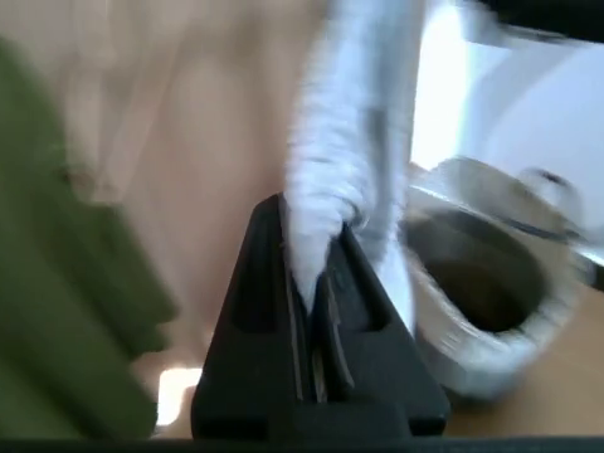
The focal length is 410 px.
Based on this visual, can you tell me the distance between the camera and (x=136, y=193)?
29.88 inches

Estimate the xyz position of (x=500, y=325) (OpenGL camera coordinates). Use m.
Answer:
(0.536, -0.270, -1.170)

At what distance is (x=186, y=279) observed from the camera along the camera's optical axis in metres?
0.929

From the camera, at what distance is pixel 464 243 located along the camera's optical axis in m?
1.190

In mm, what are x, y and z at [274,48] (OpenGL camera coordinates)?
(-56, 354, -811)

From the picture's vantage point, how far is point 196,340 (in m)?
1.036

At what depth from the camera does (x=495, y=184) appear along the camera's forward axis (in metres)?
1.099

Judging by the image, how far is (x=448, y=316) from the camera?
80.8 centimetres

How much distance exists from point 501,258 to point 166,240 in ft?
2.907

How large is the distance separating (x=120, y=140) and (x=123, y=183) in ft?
0.265

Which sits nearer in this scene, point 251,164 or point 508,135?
point 251,164

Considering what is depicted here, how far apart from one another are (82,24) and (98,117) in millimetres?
143

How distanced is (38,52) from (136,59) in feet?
0.481

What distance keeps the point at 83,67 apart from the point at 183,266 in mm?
453

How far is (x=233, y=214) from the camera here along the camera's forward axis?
36.51 inches

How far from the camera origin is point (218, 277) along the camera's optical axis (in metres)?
0.983

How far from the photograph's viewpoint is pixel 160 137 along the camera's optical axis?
2.437 ft

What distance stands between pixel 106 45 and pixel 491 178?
93.3cm

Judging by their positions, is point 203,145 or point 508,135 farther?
point 508,135

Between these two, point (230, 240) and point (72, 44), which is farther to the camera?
point (230, 240)

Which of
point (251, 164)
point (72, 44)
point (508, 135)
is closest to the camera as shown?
point (72, 44)

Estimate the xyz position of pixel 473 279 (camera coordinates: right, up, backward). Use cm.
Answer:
(48.4, -15.3, -121.7)

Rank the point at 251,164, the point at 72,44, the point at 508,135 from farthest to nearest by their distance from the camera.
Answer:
the point at 508,135, the point at 251,164, the point at 72,44
